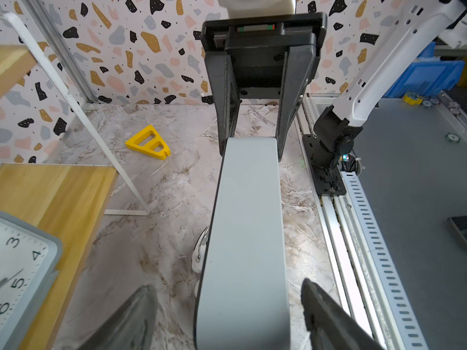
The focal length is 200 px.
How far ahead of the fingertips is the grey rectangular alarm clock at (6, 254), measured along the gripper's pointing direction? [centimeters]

About 8.1 cm, forward only.

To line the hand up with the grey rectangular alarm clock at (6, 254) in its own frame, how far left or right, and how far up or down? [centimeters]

Go 22.2 cm to the left and 5.9 cm down.

